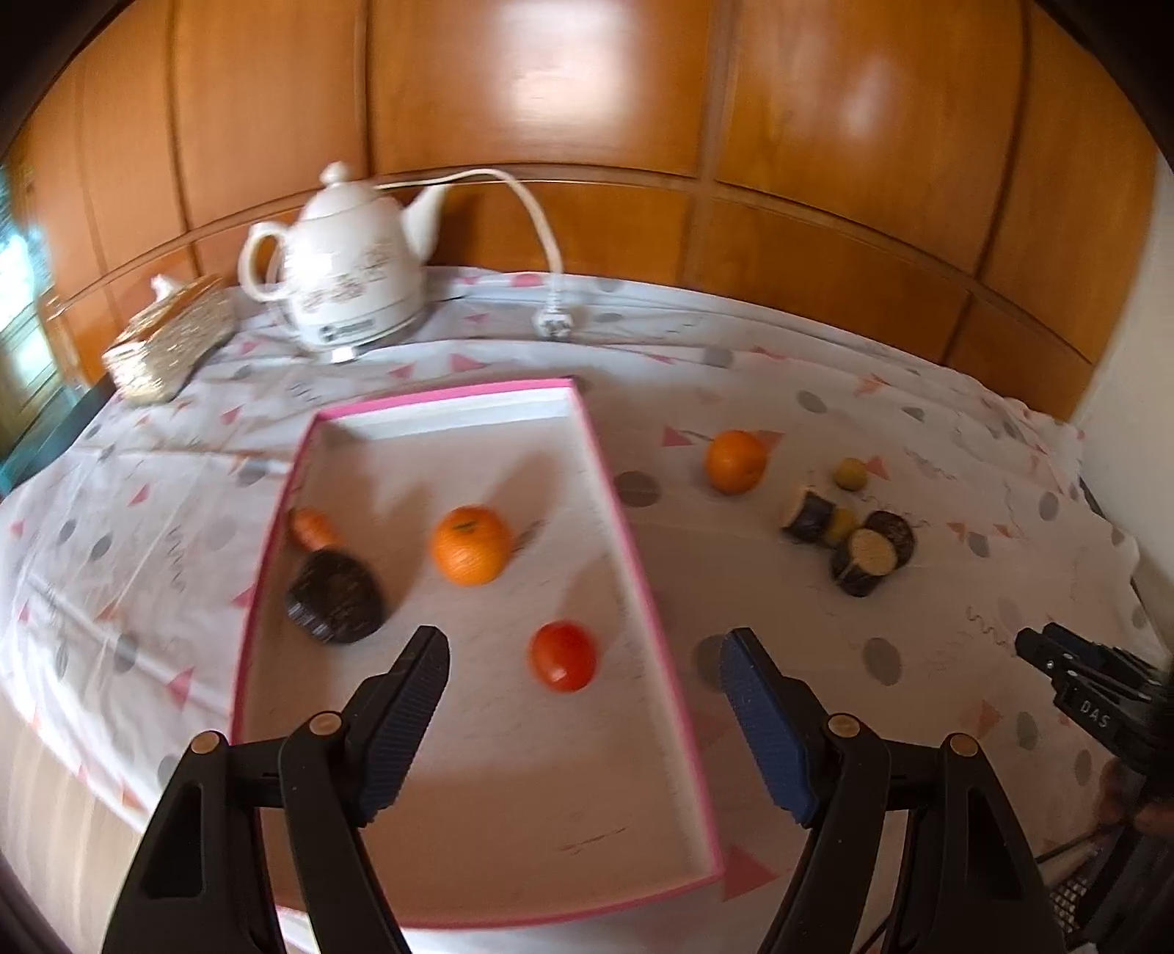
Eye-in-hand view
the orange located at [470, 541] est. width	3.7 cm
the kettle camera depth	31.9 cm
